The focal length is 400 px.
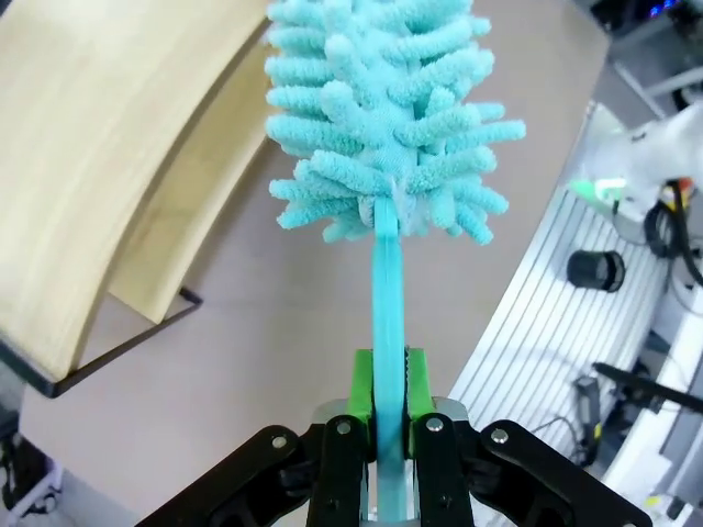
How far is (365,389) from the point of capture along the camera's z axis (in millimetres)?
120

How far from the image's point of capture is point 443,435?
0.318ft

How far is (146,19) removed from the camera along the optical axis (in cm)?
17.0

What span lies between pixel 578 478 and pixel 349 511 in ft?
0.181

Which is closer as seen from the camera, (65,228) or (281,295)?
(65,228)

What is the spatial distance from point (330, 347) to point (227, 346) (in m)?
0.142

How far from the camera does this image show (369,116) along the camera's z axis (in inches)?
4.43

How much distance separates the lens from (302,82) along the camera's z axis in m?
0.123

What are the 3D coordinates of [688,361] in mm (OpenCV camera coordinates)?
(788, 217, 680)

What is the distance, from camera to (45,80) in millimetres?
164

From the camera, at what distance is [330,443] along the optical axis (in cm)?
9.7

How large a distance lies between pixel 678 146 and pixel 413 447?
0.718 metres

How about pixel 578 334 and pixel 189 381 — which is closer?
pixel 189 381

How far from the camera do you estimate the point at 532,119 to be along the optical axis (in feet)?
1.853

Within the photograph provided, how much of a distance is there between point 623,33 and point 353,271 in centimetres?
188.7

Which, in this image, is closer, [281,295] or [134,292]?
[134,292]

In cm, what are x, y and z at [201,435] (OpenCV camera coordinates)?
(-22.5, 24.5, 52.5)

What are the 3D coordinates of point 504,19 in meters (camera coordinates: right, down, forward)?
(0.257, -0.427, 0.550)

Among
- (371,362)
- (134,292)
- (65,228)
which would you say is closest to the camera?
(371,362)

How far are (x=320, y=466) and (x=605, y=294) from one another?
0.881 meters

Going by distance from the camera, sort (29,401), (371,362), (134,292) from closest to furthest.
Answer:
1. (371,362)
2. (134,292)
3. (29,401)

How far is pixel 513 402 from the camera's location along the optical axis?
74.4 centimetres

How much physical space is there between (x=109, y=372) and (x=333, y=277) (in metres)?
0.366
